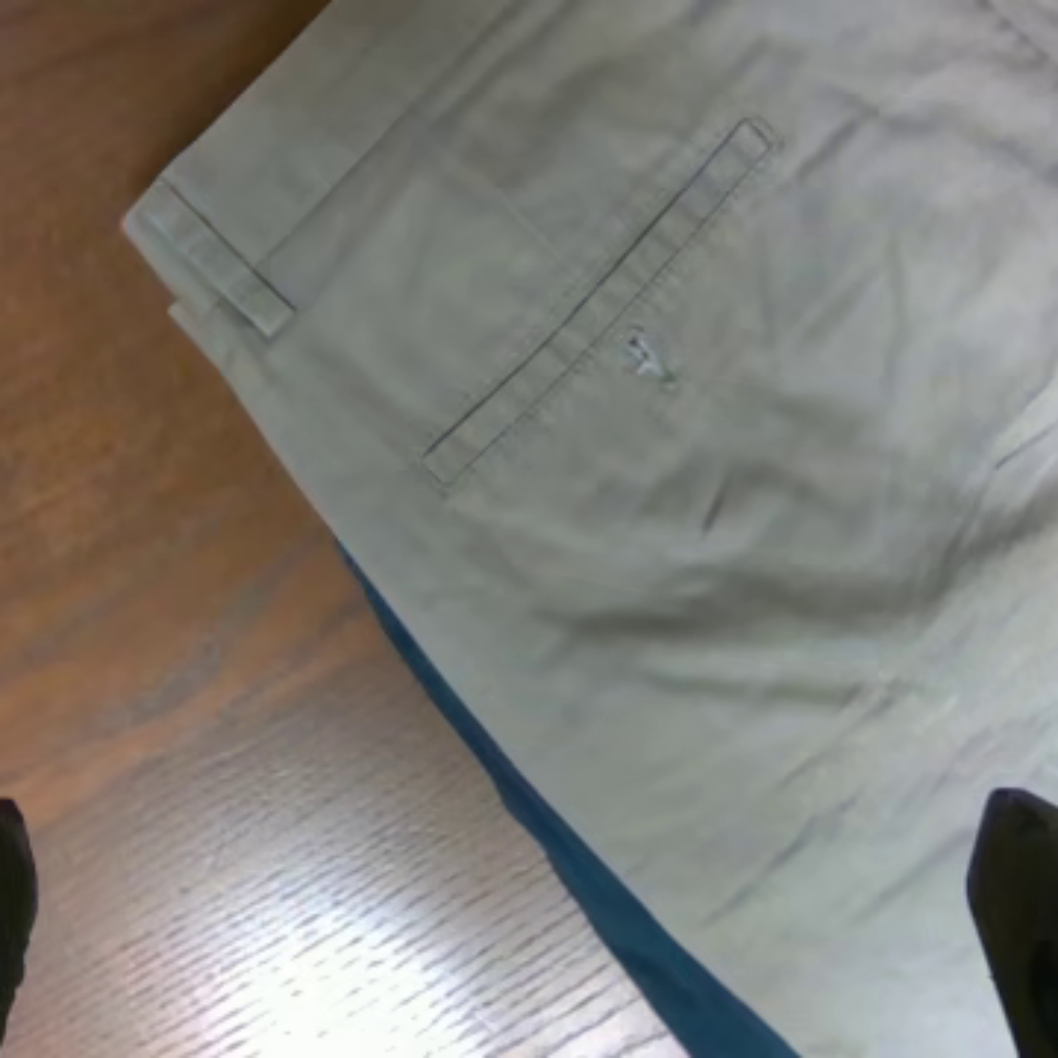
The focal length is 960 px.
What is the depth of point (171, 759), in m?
0.29
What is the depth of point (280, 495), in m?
0.29
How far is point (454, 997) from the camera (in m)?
0.31
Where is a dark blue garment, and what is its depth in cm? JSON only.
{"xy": [695, 1015], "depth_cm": 31.0}
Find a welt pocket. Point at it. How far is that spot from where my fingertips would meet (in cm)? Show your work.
Where the fingertips would meet: pixel (491, 875), depth ≈ 9.5 cm
Welt pocket: pixel (747, 145), depth ≈ 27.1 cm
Ahead = object depth - fingertip depth = 27.1 - 9.5 = 17.6 cm
Right of the fingertips ≈ 7.3 cm
Down from the fingertips ≈ -14.3 cm
Straight-line distance = √(ahead² + right² + down²) = √(17.6² + 7.3² + (-14.3)²) = 23.8 cm
